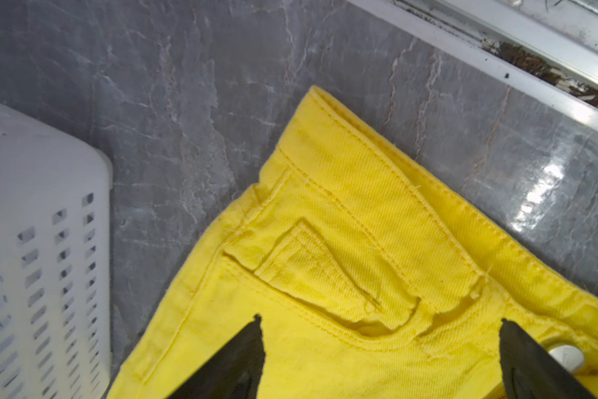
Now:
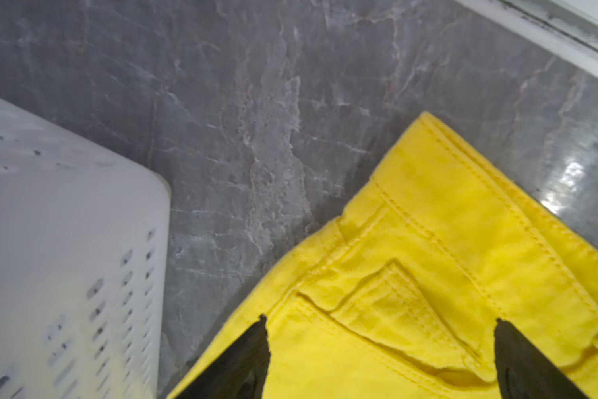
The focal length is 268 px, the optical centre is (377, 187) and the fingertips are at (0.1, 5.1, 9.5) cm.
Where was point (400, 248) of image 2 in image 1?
[304, 207]
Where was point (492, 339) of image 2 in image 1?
[390, 290]
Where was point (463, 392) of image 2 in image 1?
[374, 341]
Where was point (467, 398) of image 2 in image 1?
[379, 347]
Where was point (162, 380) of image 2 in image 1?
[117, 354]
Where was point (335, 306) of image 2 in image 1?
[257, 264]
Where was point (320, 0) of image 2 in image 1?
out of view
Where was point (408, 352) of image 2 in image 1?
[327, 307]
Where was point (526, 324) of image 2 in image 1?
[414, 274]
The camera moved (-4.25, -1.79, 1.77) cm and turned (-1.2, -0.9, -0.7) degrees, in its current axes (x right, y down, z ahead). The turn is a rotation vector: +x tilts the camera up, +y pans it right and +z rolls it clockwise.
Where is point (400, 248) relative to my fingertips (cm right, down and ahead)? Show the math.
In image 1: (304, 207)
Lens distortion: small
With the camera's turn undone = (304, 207) rotated by (1.2, 0.9, 0.7) degrees = (308, 200)
Parallax in x = 308 - 400 = -92 px
Pixels from centre = 308 - 377 = -69 px
Depth = (focal length * move right - pixels from centre * move ahead) / parallax = (268 * (-4.25) - (-69) * 1.77) / (-92) = (-1139 - (-122.13)) / (-92) = -1016.87 / (-92) = 11.1 cm
Right of the camera = (x - centre x) * depth / focal length = (400 - 377) * 11.1 / 268 = 1.0 cm
Down from the camera = (y - centre y) * depth / focal length = (248 - 187) * 11.1 / 268 = 2.5 cm
From the fingertips = (right, down, depth) - fingertips = (1.0, 2.5, 11.1) - (0.1, 5.1, 9.5) = (0.9, -2.6, 1.6) cm
Between the fingers? no
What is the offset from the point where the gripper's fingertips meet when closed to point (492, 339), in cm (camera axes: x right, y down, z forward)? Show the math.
In image 1: (390, 290)
Lens distortion: small
With the camera's turn undone = (390, 290) rotated by (1.2, 0.9, 0.7) degrees = (393, 284)
Parallax in x = 393 - 492 = -99 px
Pixels from centre = 393 - 377 = 16 px
Depth = (focal length * move right - pixels from centre * move ahead) / parallax = (268 * (-4.25) - 16 * 1.77) / (-99) = (-1139 - 28.32) / (-99) = -1167.32 / (-99) = 11.8 cm
Right of the camera: about 5.1 cm
Down from the camera: about 6.3 cm
From the fingertips = (right, down, depth) - fingertips = (5.1, 6.3, 11.8) - (0.1, 5.1, 9.5) = (5.0, 1.2, 2.3) cm
Between the fingers? no
